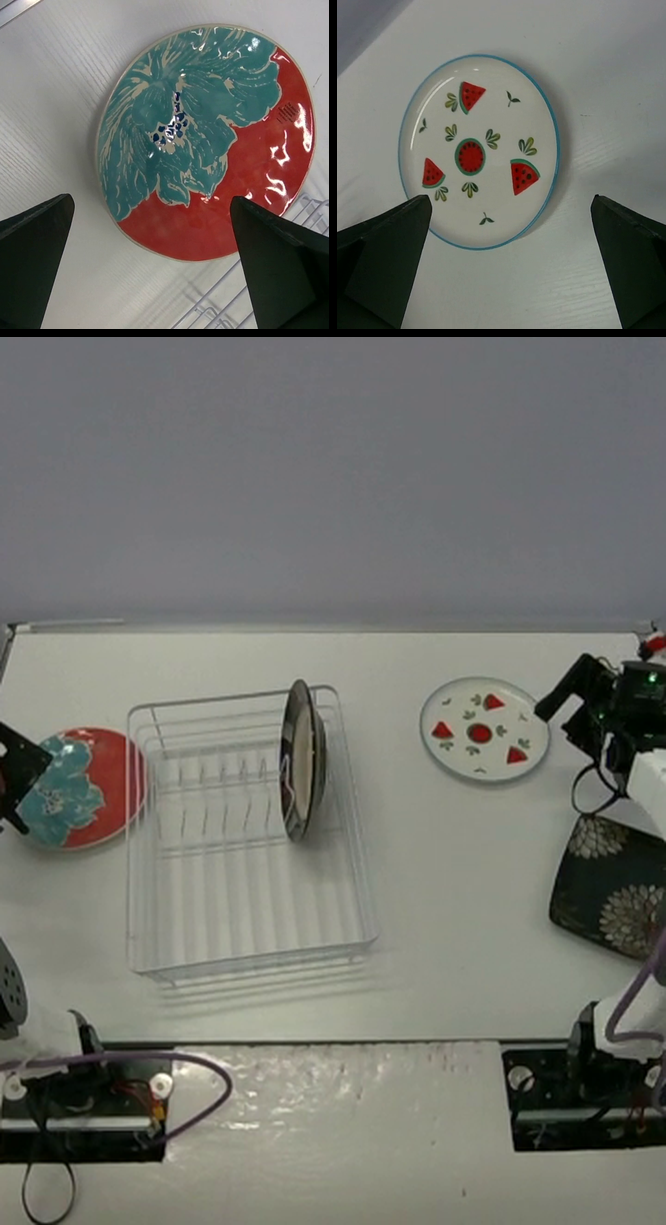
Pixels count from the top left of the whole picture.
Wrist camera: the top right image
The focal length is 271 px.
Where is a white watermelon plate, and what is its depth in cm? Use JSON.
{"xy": [478, 150], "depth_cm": 29.3}
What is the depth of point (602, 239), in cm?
13.0
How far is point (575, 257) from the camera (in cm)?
24.8
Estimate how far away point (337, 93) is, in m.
0.42
